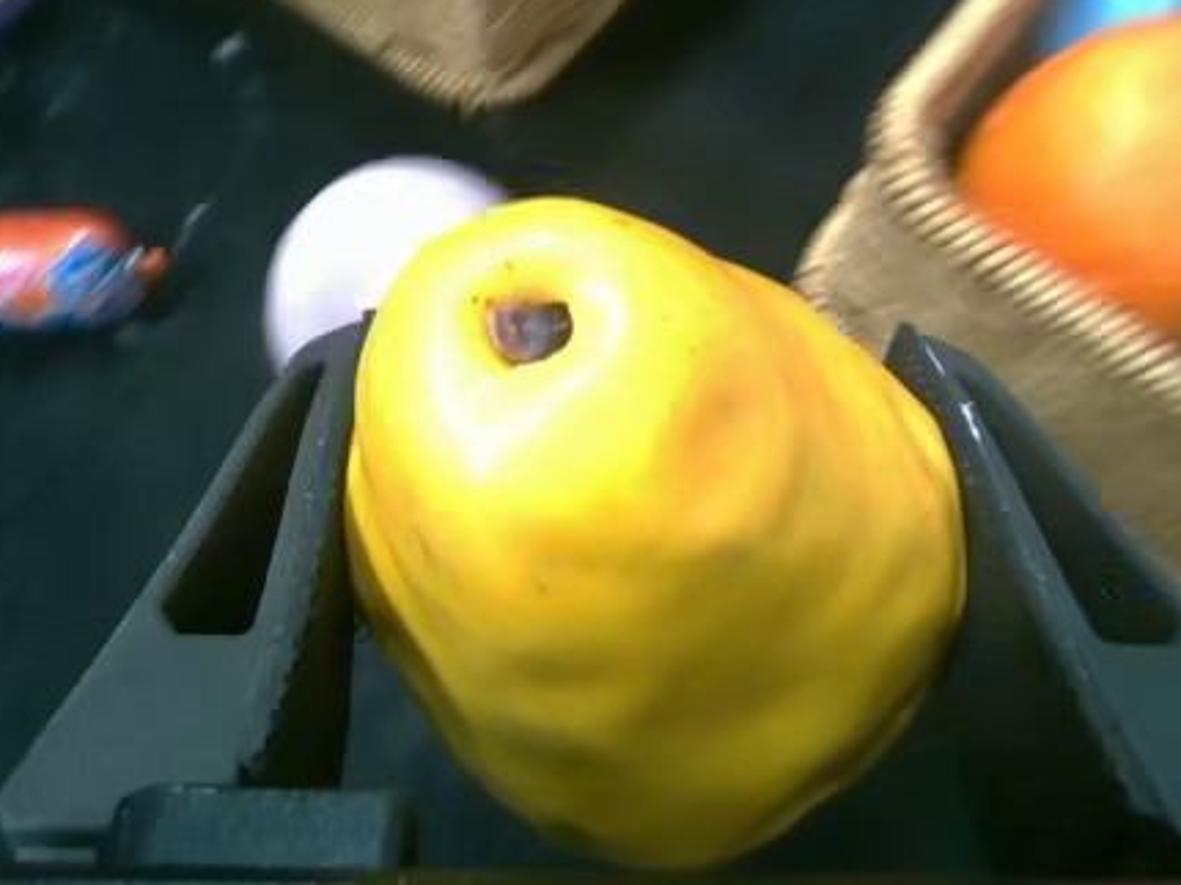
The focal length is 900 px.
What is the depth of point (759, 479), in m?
0.073
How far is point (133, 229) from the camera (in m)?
0.245
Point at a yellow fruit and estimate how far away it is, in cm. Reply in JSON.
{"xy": [657, 531], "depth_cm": 6.9}
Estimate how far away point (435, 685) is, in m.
0.085
